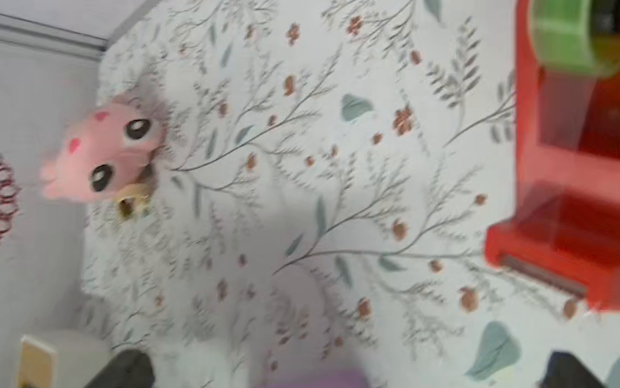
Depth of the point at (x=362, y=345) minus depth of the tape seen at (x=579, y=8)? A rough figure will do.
0.19 m
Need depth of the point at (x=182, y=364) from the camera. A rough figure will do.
0.52 m
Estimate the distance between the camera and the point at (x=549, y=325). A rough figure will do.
0.24 m
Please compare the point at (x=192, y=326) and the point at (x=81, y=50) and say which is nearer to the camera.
the point at (x=192, y=326)
